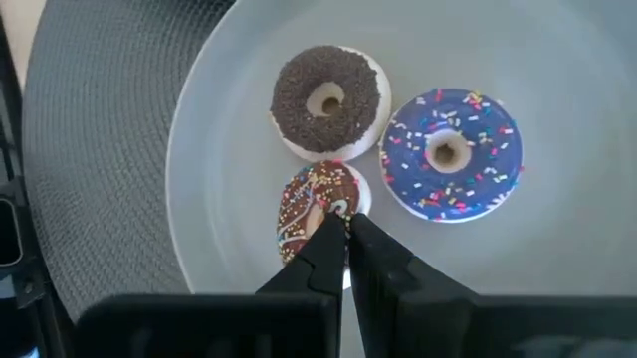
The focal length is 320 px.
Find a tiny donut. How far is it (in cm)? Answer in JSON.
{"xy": [330, 108], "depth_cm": 13.4}
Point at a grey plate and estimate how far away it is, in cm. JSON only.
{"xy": [540, 53], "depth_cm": 12.5}
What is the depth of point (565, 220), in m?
0.111
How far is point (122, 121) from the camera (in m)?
0.202
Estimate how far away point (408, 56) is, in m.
0.144
